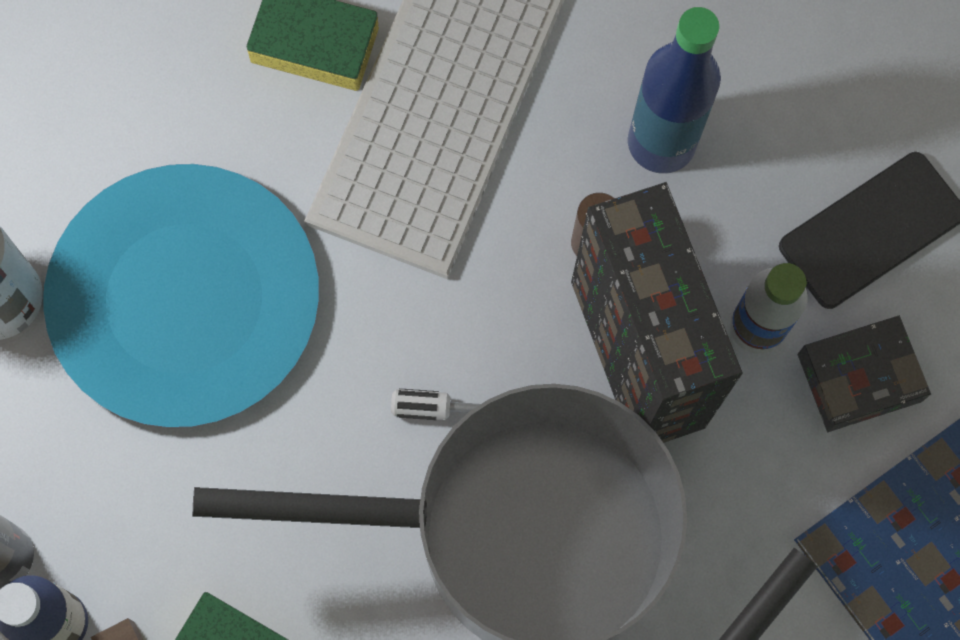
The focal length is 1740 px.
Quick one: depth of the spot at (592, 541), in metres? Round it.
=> Around 1.4 m.
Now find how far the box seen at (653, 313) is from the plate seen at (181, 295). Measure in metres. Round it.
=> It comes to 0.4 m.
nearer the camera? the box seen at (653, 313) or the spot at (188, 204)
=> The box seen at (653, 313) is closer.
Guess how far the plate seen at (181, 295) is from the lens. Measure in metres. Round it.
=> About 1.4 m from the camera.
